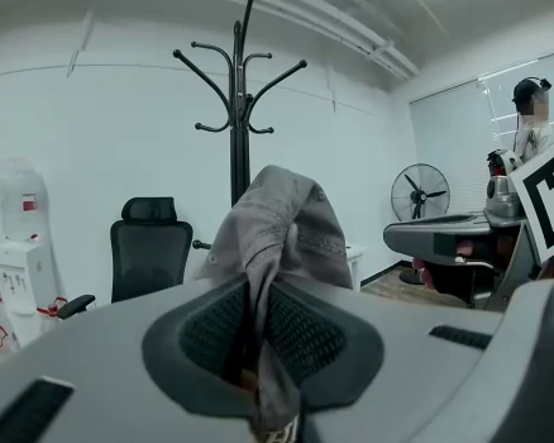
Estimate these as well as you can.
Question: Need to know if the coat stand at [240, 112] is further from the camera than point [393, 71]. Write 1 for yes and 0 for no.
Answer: 0

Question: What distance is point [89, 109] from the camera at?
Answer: Point [89, 109] has a depth from the camera of 2.7 ft.

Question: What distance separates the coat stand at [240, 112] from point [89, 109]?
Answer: Straight-line distance, the coat stand at [240, 112] to point [89, 109]: 4.5 ft.

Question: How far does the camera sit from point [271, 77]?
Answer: Looking through the camera, point [271, 77] is about 4.9 ft away.

